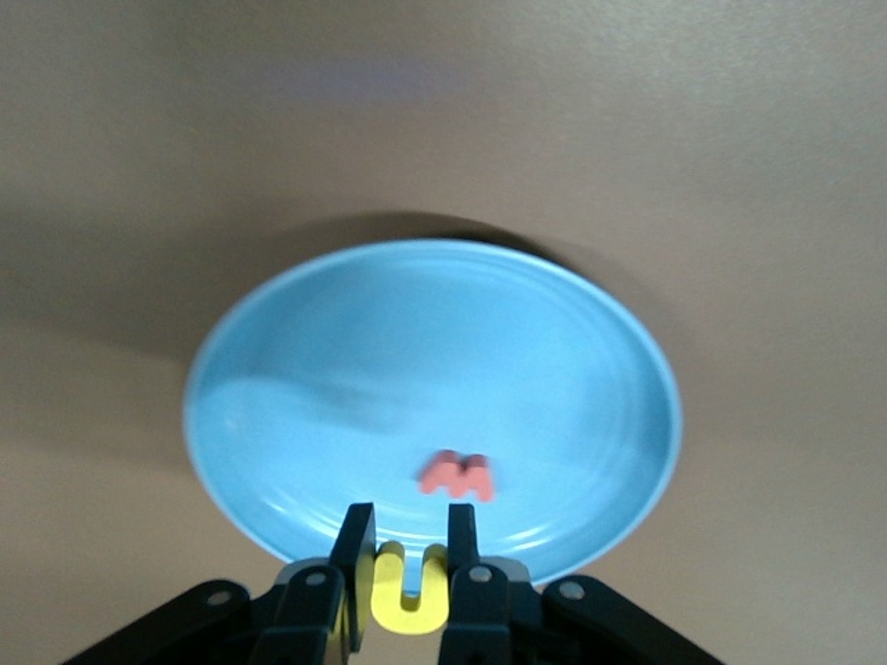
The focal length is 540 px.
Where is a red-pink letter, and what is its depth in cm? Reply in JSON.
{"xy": [460, 475], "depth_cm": 24.6}
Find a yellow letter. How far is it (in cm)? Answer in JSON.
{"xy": [410, 618], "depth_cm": 14.7}
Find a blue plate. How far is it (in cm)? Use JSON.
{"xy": [416, 347], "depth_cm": 21.0}
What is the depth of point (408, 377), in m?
0.219
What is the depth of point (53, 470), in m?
0.262
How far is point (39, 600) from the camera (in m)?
0.324
